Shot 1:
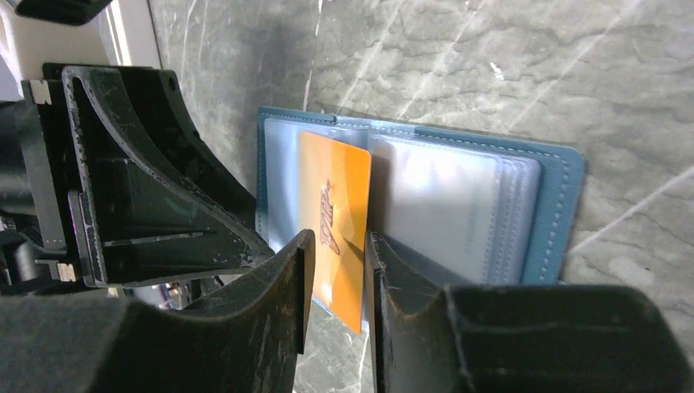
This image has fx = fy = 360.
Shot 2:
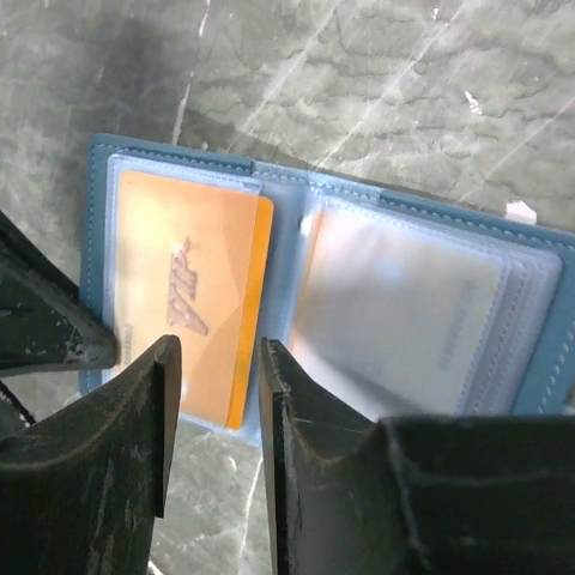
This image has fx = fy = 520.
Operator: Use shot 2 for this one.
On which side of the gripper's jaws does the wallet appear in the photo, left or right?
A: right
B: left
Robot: A
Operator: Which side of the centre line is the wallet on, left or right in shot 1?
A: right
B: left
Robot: A
